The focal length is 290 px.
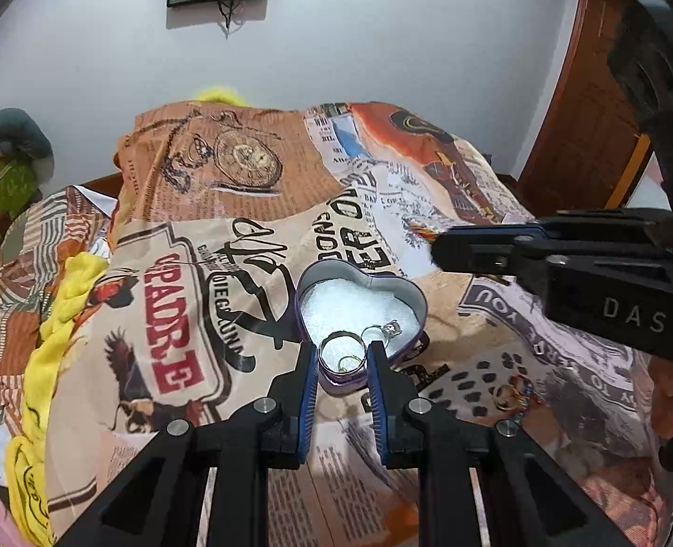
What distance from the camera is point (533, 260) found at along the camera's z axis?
79 mm

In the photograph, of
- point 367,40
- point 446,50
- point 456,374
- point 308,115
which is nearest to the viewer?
point 456,374

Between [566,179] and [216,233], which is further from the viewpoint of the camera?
[566,179]

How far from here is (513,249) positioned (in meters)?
0.096

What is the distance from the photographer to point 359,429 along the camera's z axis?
17.5 cm

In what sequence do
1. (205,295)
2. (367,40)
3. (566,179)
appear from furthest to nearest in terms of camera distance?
1. (566,179)
2. (367,40)
3. (205,295)

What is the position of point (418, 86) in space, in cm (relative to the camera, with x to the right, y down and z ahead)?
(42.2, -97.6, 123.3)

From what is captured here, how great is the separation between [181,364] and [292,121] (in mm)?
609

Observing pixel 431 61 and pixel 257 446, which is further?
pixel 431 61

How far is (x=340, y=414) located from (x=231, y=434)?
13.7cm

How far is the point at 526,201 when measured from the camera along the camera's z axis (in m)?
1.784

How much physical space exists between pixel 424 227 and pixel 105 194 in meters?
0.793

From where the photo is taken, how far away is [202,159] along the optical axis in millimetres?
398

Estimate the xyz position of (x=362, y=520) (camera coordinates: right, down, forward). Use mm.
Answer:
(14, 147, 125)

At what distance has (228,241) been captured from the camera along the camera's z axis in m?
0.372

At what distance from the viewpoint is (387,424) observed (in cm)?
7.2

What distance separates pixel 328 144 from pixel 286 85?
762mm

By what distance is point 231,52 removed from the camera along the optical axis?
87.8 cm

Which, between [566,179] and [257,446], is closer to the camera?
[257,446]

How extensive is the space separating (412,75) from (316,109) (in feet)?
2.855

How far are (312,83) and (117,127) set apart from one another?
920 millimetres

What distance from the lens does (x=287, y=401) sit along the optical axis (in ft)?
0.268

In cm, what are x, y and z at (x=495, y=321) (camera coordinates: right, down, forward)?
(12.6, 3.7, 20.2)
